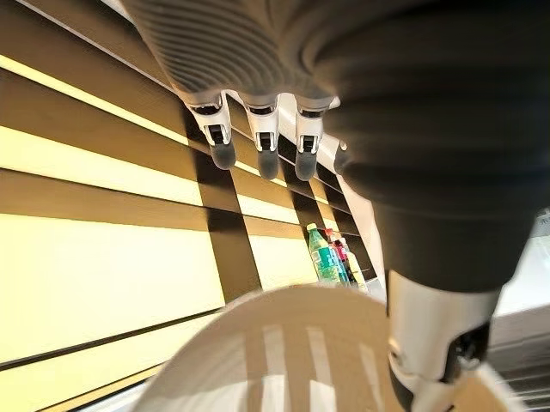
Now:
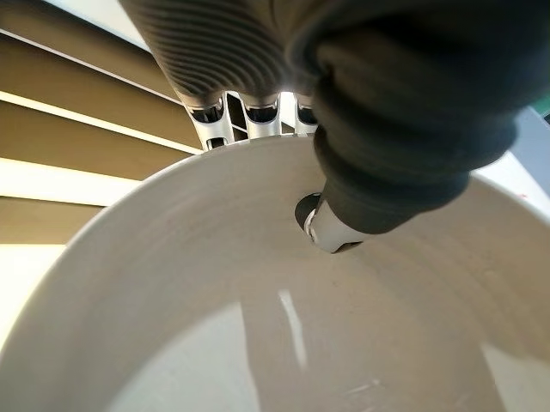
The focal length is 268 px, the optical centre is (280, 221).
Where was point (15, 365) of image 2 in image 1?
out of view
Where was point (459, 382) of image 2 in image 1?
out of view
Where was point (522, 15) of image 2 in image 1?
on the gripper
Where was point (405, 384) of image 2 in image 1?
out of view
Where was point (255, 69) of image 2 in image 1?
on the gripper
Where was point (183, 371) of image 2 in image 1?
out of view
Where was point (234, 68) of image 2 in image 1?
on the gripper
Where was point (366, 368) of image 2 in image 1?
out of view
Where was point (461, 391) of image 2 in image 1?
out of view
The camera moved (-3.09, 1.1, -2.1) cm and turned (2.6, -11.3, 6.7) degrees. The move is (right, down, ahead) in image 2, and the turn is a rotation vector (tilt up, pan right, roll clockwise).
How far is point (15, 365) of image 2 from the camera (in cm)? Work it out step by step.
Same point in image 1: out of view, so can't triangulate
Depth by eye: about 6.7 cm
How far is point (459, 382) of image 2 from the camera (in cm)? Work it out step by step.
Same point in image 1: out of view, so can't triangulate
Depth by eye: about 9.5 cm
